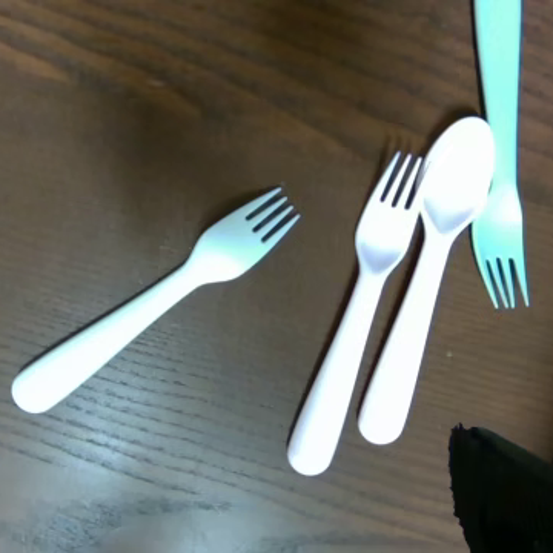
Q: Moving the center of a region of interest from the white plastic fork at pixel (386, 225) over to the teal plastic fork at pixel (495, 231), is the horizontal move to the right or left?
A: Right.
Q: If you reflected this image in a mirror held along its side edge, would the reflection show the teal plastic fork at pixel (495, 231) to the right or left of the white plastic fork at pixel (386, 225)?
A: Left.
